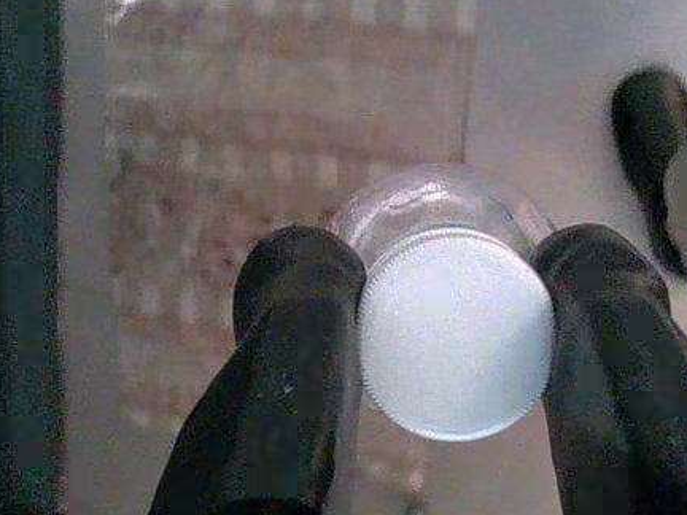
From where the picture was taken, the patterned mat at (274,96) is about 0.669 m away.
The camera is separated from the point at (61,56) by 0.727 m.
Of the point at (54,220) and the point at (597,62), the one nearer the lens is the point at (597,62).
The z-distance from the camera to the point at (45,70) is 0.718 m.
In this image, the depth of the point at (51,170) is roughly 0.759 m.
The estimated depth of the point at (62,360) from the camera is 0.853 m.
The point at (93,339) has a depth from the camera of 0.833 m.
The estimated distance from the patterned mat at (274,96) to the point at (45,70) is 0.254 m.
